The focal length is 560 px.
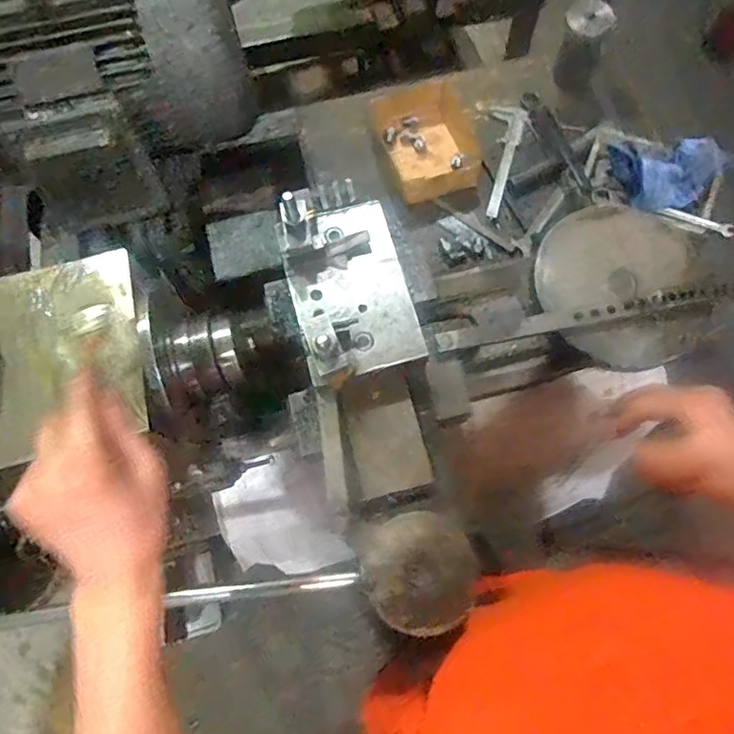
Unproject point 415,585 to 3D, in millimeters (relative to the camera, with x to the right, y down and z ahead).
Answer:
(43, 190, 491)

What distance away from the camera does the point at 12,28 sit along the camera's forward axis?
21.29 inches

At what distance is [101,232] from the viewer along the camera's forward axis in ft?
2.23

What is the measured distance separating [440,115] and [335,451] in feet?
1.83

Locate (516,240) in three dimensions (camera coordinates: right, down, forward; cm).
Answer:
(20.9, -17.5, 76.9)

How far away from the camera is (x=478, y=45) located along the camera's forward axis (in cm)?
140.5

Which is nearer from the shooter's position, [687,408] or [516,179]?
[687,408]

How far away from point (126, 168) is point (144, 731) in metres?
0.53

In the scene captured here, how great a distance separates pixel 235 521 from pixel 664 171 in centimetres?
70.6

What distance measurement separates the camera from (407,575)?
49.3cm

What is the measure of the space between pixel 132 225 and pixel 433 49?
1.05 meters

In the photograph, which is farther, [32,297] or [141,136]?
[141,136]

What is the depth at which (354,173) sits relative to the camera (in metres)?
0.81

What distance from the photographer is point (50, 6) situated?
543 millimetres

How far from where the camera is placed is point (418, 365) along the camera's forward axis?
0.57 meters

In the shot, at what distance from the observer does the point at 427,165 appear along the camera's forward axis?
802 mm

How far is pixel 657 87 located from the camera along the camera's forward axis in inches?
56.81

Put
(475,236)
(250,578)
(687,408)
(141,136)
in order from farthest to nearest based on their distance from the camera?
1. (250,578)
2. (475,236)
3. (141,136)
4. (687,408)

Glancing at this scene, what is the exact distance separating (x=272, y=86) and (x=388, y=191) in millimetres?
701

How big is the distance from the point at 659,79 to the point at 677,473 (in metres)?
1.42

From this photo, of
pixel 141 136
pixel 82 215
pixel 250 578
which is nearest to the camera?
pixel 141 136

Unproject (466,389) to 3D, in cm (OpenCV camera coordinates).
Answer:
(10.4, 2.4, 58.3)

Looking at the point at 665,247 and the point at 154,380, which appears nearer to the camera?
the point at 154,380
